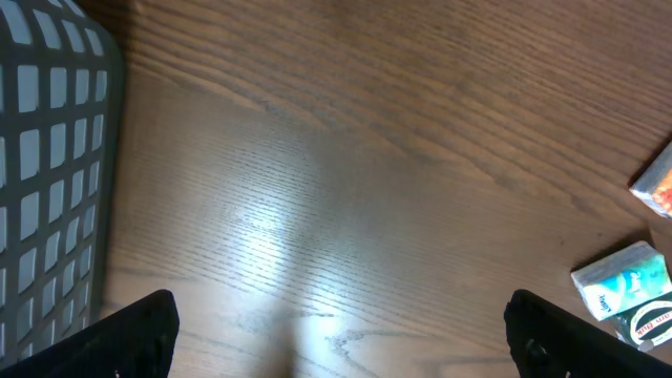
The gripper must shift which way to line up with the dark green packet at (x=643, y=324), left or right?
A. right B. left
A
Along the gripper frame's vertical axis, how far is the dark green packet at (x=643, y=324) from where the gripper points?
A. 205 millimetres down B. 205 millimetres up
A
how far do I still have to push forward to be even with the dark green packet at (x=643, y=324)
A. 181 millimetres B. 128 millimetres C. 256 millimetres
A
